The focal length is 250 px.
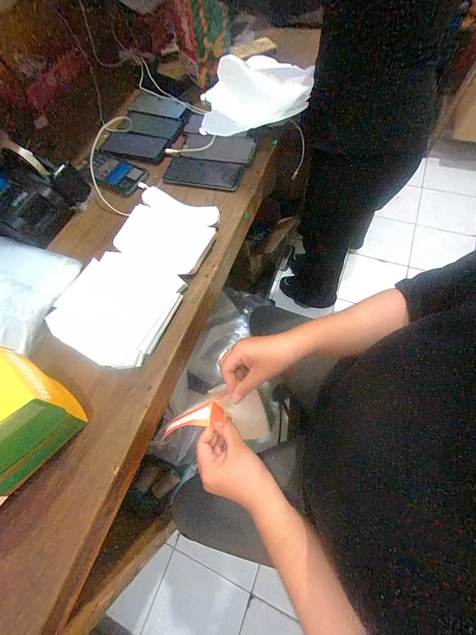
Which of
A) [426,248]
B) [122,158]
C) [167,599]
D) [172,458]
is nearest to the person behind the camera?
[122,158]

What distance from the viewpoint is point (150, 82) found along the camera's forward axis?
0.65m

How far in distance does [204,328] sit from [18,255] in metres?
0.49

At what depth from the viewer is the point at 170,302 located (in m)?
0.42

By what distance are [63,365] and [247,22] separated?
1038 millimetres

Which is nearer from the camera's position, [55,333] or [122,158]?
[55,333]

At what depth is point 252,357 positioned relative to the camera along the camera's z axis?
0.35m

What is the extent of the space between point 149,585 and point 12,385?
1.02 m

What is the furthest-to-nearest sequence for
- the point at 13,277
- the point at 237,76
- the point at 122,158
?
the point at 237,76, the point at 122,158, the point at 13,277

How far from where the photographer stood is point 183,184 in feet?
1.80

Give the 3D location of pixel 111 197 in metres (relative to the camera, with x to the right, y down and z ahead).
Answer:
(-0.266, -0.252, 0.533)

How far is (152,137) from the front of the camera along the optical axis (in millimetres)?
614

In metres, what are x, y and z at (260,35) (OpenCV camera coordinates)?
(0.067, -0.839, 0.756)

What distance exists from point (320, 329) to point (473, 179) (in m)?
1.74

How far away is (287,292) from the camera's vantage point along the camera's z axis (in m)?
1.29

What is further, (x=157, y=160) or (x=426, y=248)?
(x=426, y=248)

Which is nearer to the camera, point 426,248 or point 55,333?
point 55,333

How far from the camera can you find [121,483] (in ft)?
1.16

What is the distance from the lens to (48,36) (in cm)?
59.3

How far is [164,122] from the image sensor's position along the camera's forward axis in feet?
2.06

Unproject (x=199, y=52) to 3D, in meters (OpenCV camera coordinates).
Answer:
(-0.092, -0.631, 0.605)

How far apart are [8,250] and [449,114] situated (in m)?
1.83

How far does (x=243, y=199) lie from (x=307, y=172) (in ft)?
0.92
